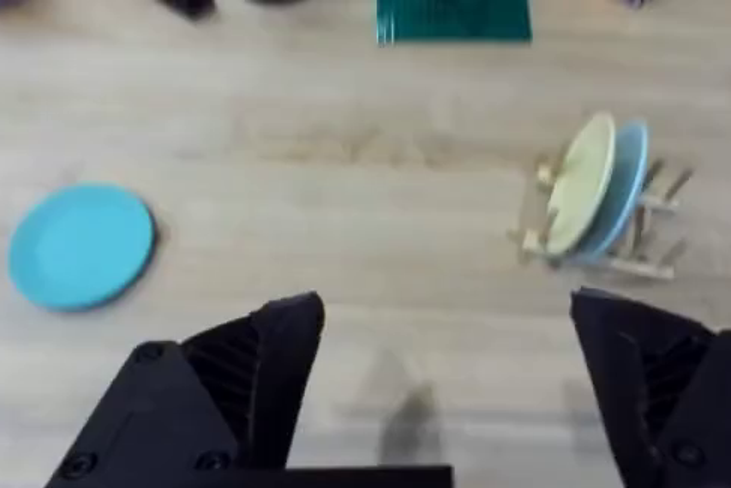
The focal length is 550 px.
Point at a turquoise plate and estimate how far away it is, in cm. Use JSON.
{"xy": [83, 244], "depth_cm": 46.0}
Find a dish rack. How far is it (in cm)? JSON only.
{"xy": [631, 248], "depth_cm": 48.3}
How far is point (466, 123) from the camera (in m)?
0.527
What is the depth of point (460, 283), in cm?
46.6
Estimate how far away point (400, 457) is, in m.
0.413
